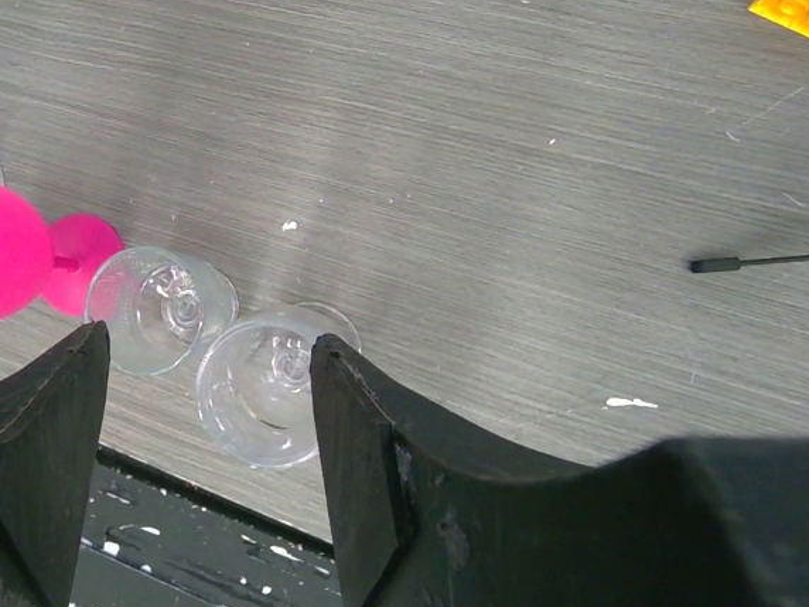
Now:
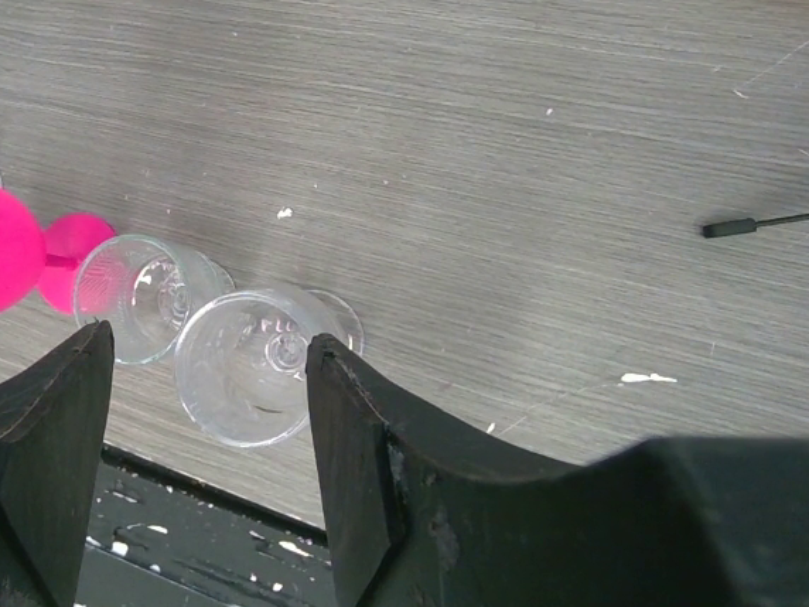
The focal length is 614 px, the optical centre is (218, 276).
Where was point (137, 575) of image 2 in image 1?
[129, 575]
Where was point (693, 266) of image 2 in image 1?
[679, 299]
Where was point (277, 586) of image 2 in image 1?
[267, 589]
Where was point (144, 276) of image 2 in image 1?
[155, 285]
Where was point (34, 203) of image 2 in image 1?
[36, 200]
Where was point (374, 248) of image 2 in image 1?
[376, 265]
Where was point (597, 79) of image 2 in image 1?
[599, 113]
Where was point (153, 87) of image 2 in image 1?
[162, 91]
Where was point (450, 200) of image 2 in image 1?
[452, 222]
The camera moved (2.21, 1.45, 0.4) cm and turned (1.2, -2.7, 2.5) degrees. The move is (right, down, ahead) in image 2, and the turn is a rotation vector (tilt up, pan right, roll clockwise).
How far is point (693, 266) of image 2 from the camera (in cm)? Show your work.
In image 1: (679, 299)
Lens distortion: small
With the camera's turn undone = (679, 299) rotated by (-1.2, 2.7, -2.5) degrees = (727, 291)
Parallax in x = 727 - 693 = 34 px
Pixels from centre = 727 - 218 = 509 px
Depth = (focal length · move right - pixels from centre · move ahead) / parallax = (614 · 2.21 - 509 · 0.4) / 34 = (1356.94 - 203.6) / 34 = 1153.34 / 34 = 33.9 cm
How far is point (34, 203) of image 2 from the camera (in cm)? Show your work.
In image 1: (36, 200)
Lens distortion: small
With the camera's turn undone = (36, 200) rotated by (-1.2, 2.7, -2.5) degrees = (65, 221)
Parallax in x = 65 - 34 = 31 px
Pixels from centre = 65 - 218 = -153 px
Depth = (focal length · move right - pixels from centre · move ahead) / parallax = (614 · 2.21 - (-153) · 0.4) / 31 = (1356.94 - (-61.2)) / 31 = 1418.14 / 31 = 45.7 cm
